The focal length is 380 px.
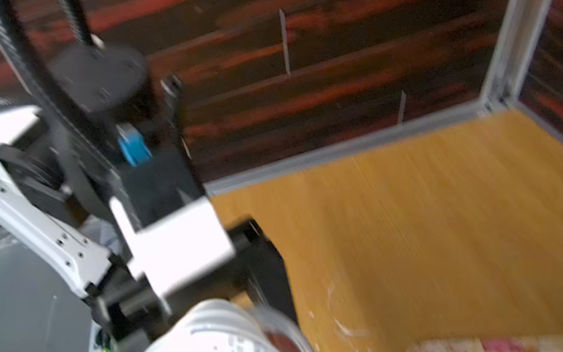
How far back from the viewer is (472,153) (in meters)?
0.756

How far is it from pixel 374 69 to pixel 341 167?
0.182m

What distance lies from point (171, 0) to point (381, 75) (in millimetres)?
423

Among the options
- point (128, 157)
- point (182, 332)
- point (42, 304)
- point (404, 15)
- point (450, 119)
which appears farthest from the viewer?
point (450, 119)

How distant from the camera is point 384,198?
2.311 feet

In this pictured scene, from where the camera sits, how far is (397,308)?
1.849 ft

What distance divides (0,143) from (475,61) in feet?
2.745

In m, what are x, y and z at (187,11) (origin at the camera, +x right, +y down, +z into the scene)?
(-0.155, -0.246, 0.601)

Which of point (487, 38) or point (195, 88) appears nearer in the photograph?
point (195, 88)

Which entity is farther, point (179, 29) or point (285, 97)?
point (285, 97)

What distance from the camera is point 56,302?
0.602m

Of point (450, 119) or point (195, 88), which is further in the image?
point (450, 119)

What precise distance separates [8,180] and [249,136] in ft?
1.801

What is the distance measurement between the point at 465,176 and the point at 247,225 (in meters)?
0.594

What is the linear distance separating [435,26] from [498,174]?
0.877 ft

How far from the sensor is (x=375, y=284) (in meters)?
0.592

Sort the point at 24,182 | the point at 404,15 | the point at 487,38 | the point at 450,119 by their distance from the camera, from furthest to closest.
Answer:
1. the point at 450,119
2. the point at 487,38
3. the point at 404,15
4. the point at 24,182

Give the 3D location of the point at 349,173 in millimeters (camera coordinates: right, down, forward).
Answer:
(119, -3, 756)

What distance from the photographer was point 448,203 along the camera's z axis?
2.242 ft

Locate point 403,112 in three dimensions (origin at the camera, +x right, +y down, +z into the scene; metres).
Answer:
(0.243, -0.120, 0.869)

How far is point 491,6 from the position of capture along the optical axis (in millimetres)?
773

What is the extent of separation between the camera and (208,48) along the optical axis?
2.127 ft

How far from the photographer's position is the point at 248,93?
0.725 m
